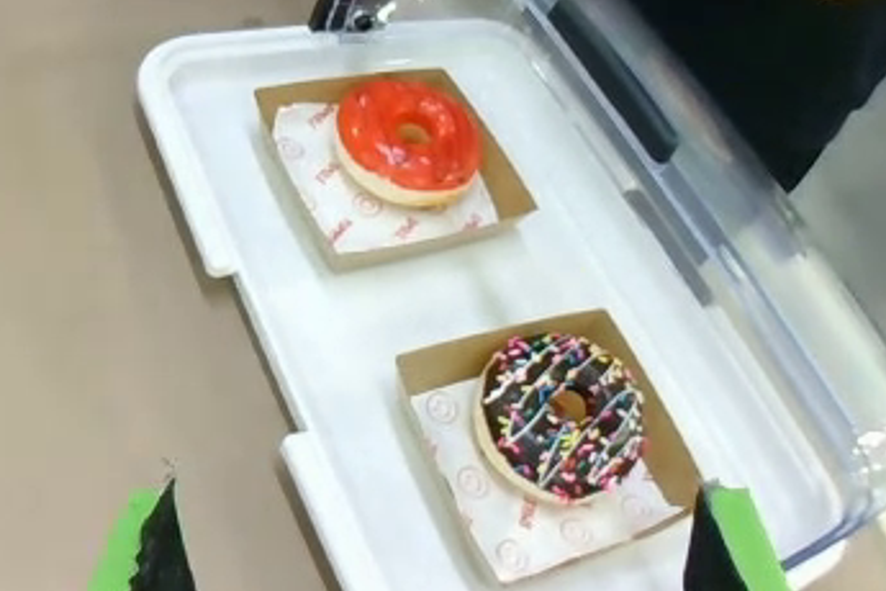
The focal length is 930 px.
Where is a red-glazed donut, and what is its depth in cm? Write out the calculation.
Location: (407, 142)
Opposite edges: (337, 142), (481, 142)
Size in the image = 481 − 337 = 144 px
Physical size ≈ 9.1 cm
Distance from the camera = focal length × physical size ÷ size in the image = 930 × 9.1 ÷ 144 = 58.8 cm
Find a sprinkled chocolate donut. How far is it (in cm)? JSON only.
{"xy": [561, 404], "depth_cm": 47.4}
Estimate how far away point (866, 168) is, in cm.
251.5
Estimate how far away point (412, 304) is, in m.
0.527
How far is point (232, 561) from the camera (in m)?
0.415
